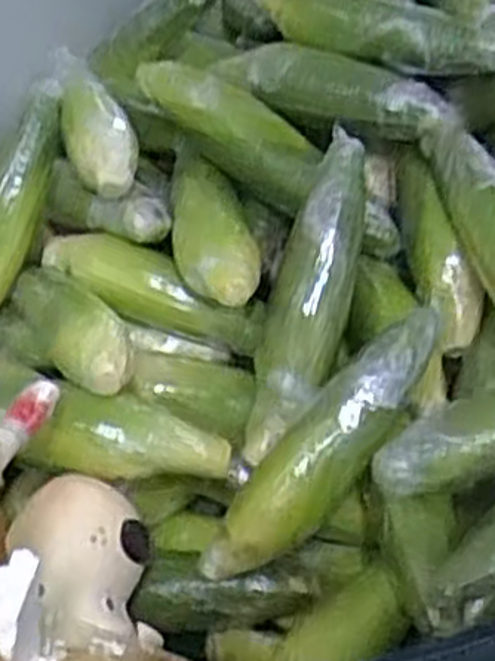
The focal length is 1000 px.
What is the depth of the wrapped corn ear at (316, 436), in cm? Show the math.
Endpoints: (434, 310), (214, 578)
True size ≈ 27.0 cm
Size in pixels = √((434 − 214)² + (578 − 310)²) = 347 px
Distance from the camera = focal length × true size / size in pixels = 1000 × 27.0 / 347 = 77.8 cm
